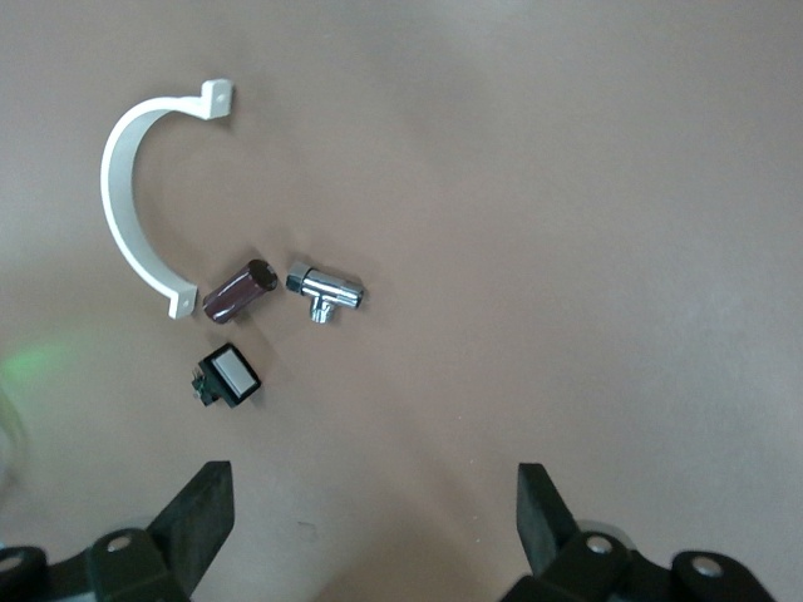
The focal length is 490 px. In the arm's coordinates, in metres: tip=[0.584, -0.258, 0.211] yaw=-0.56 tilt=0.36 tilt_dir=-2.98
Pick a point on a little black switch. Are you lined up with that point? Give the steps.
Little black switch: pixel (226, 378)
Spot straight below the gripper: (469, 300)
Error right in the picture ≈ -0.205 m
Error up in the picture ≈ -0.078 m
Picture right, in the arm's axes = (cos(yaw), sin(yaw)) = (cos(-0.56), sin(-0.56)) = (0.847, -0.531)
Picture up, in the arm's axes = (-sin(yaw), cos(yaw)) = (0.531, 0.847)
Move = error right · picture right + error up · picture up = -0.205 · (0.847, -0.531) + (-0.078) · (0.531, 0.847) = (-0.215, 0.043) m
Target = tip + move = (0.584, -0.258) + (-0.215, 0.043) = (0.369, -0.215) m
Length of the move = √((-0.215)² + 0.043²) = 0.219 m
Lined up (within 0.02 m)? 0.219 ≥ 0.02, so no
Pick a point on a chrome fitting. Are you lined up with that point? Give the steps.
Chrome fitting: pixel (324, 292)
Spot straight below the gripper: (469, 300)
Error right in the picture ≈ -0.109 m
Error up in the picture ≈ 0.004 m
Picture right, in the arm's axes = (cos(yaw), sin(yaw)) = (cos(-0.56), sin(-0.56)) = (0.847, -0.531)
Picture up, in the arm's axes = (-sin(yaw), cos(yaw)) = (0.531, 0.847)
Move = error right · picture right + error up · picture up = -0.109 · (0.847, -0.531) + 0.004 · (0.531, 0.847) = (-0.090, 0.061) m
Target = tip + move = (0.584, -0.258) + (-0.090, 0.061) = (0.494, -0.197) m
Length of the move = √((-0.090)² + 0.061²) = 0.109 m
Lined up (within 0.02 m)? 0.109 ≥ 0.02, so no
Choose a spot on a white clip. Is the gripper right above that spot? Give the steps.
White clip: pixel (119, 188)
Spot straight below the gripper: (469, 300)
Error right in the picture ≈ -0.293 m
Error up in the picture ≈ 0.081 m
Picture right, in the arm's axes = (cos(yaw), sin(yaw)) = (cos(-0.56), sin(-0.56)) = (0.847, -0.531)
Picture up, in the arm's axes = (-sin(yaw), cos(yaw)) = (0.531, 0.847)
Move = error right · picture right + error up · picture up = -0.293 · (0.847, -0.531) + 0.081 · (0.531, 0.847) = (-0.205, 0.224) m
Target = tip + move = (0.584, -0.258) + (-0.205, 0.224) = (0.379, -0.034) m
Length of the move = √((-0.205)² + 0.224²) = 0.304 m
Lined up (within 0.02 m)? 0.304 ≥ 0.02, so no
